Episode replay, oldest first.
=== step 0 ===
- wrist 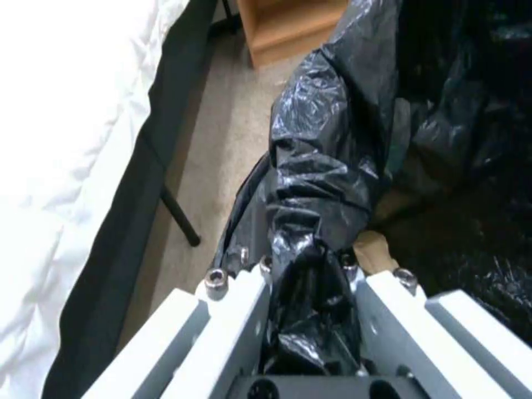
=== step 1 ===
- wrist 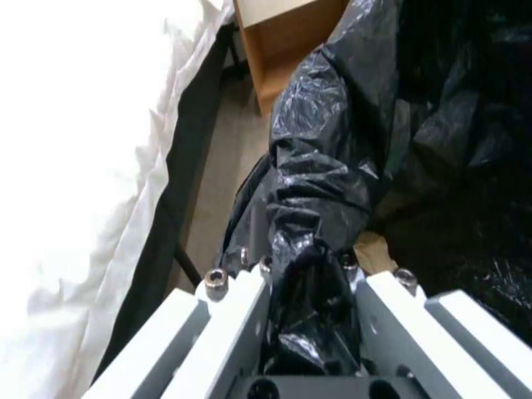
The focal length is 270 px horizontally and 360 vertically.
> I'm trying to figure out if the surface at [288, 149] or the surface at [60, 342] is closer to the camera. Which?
the surface at [288, 149]
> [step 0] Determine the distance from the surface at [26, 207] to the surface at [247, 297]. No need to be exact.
~27 centimeters
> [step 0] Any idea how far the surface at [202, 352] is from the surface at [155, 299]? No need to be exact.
~67 centimeters
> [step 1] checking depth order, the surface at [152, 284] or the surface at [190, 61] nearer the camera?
the surface at [152, 284]
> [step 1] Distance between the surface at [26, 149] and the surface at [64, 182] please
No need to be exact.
~4 centimeters
